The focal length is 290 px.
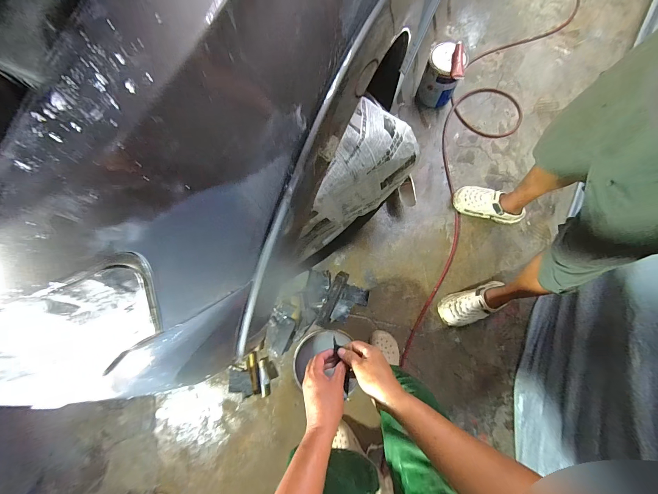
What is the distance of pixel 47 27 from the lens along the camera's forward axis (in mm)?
283

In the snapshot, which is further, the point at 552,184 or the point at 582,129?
the point at 552,184

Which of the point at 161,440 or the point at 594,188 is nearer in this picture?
the point at 594,188

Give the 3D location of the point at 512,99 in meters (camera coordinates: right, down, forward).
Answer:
(0.946, -0.762, 1.494)

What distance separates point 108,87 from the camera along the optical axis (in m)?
0.24

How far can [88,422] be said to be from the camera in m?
1.25

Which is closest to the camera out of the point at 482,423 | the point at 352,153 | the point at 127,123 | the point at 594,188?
the point at 127,123

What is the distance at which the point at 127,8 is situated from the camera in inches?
9.45

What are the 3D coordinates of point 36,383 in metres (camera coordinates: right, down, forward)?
(-0.552, 0.257, 0.545)

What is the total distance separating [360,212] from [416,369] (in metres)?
0.70

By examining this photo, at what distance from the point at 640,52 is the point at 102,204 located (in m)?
0.97

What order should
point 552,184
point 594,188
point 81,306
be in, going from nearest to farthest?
point 81,306 → point 594,188 → point 552,184

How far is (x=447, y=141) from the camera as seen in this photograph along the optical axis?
1.43 m

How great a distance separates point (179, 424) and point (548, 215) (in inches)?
75.20

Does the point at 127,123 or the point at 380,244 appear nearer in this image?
the point at 127,123

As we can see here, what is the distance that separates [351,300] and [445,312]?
0.39 metres

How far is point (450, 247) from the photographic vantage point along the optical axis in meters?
1.31

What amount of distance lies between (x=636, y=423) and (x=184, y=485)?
153.3 centimetres

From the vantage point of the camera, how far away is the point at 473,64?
156.2 centimetres

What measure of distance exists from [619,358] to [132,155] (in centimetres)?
126.5

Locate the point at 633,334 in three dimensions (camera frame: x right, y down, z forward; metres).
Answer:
(0.846, 0.244, 0.805)

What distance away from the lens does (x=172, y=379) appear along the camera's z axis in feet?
1.54

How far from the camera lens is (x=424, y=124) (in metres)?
1.46
